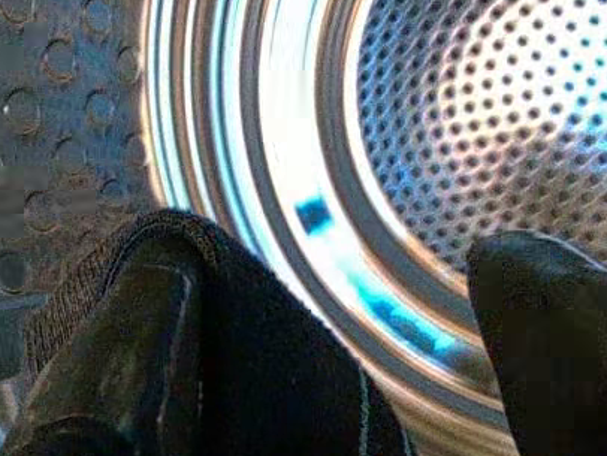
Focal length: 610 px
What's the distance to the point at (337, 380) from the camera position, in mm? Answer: 93 mm
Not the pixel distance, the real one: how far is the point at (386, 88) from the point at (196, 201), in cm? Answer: 17.0 cm
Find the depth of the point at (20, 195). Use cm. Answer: 34.7 cm
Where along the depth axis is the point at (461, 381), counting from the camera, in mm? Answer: 454 mm
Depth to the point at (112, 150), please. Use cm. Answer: 43.4 cm
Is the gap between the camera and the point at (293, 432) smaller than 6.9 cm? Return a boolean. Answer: false
